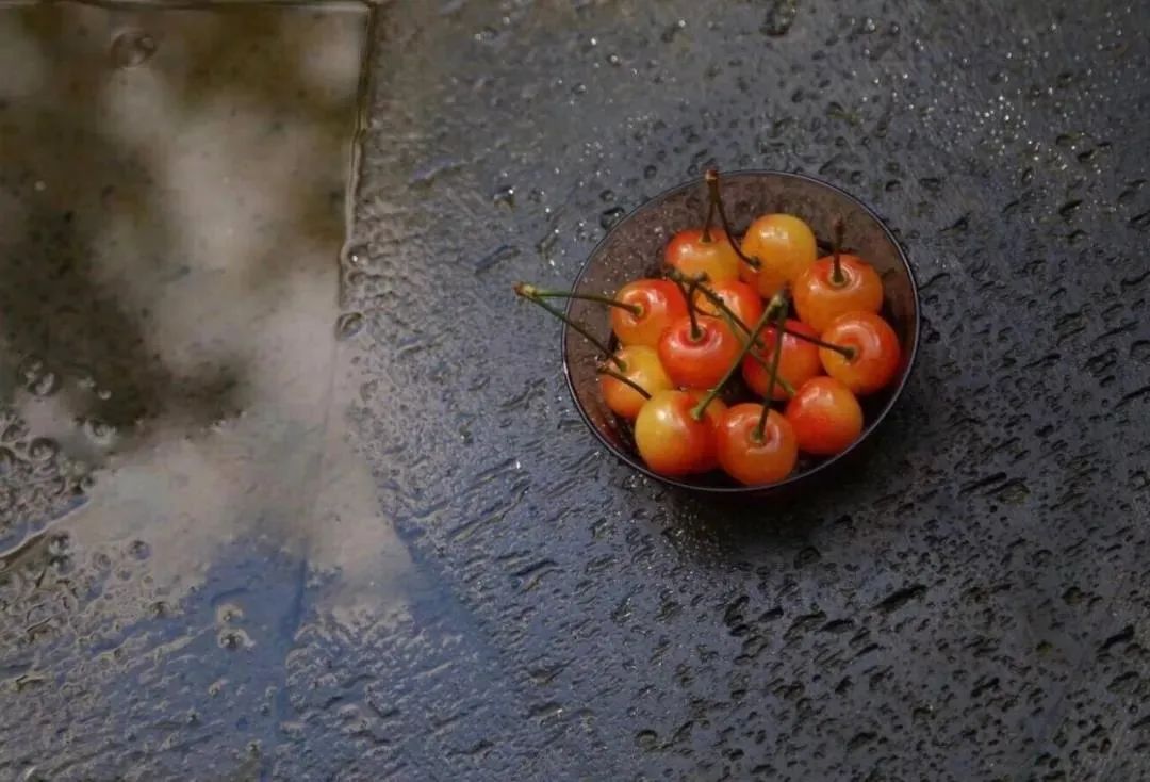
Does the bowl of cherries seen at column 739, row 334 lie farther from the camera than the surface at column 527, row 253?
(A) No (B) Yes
(A) No
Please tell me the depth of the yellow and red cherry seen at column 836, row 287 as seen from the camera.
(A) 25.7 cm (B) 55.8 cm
(B) 55.8 cm
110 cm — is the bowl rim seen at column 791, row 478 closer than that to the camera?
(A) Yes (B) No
(A) Yes
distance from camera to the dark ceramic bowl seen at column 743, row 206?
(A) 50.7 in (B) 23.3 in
(B) 23.3 in
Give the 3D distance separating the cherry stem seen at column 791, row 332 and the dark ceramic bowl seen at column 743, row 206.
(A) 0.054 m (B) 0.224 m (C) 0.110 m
(A) 0.054 m
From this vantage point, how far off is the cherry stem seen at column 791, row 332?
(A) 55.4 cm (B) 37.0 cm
(A) 55.4 cm
